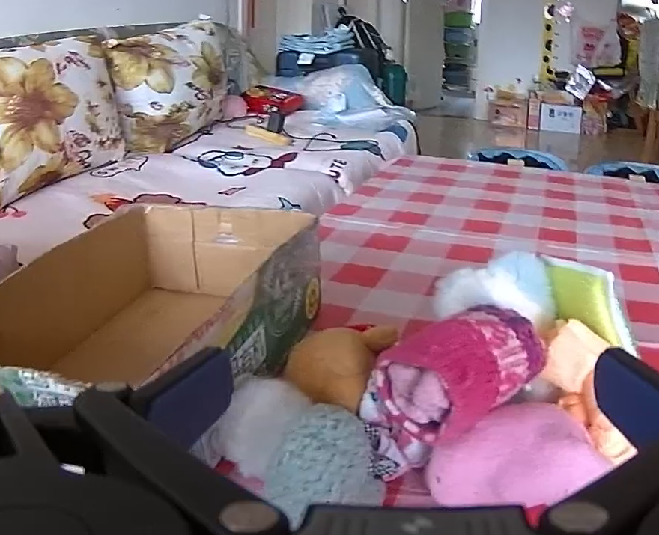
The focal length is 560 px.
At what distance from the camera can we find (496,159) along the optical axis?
3.501 ft

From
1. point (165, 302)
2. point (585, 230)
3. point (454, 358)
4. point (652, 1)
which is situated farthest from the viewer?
point (652, 1)

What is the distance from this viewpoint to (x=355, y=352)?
33.6cm

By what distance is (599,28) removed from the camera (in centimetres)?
326.2

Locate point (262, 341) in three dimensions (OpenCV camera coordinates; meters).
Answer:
(-0.046, 0.050, 0.375)

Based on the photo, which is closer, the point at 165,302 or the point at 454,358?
the point at 454,358

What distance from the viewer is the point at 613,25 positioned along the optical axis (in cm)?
322.2

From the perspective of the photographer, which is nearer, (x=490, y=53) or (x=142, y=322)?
(x=142, y=322)

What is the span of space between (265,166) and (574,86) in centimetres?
292.8

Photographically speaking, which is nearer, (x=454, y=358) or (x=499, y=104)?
(x=454, y=358)

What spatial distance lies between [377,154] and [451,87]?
3.53 metres

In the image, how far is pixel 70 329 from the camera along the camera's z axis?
438mm

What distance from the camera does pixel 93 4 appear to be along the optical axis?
4.609 feet

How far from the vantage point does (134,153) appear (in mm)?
1325

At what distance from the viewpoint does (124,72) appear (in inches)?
50.18

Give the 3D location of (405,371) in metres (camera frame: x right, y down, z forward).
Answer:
(0.035, 0.049, 0.258)

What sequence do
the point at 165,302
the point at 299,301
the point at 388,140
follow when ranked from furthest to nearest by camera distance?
the point at 388,140 → the point at 165,302 → the point at 299,301

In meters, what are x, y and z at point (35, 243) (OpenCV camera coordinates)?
(-0.507, -0.031, 0.868)

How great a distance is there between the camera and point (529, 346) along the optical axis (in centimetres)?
26.7

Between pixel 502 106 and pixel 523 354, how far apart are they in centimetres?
378.8

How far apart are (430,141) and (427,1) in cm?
151.9

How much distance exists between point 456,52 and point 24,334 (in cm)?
481.5

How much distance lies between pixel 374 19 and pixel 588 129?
5.576 ft
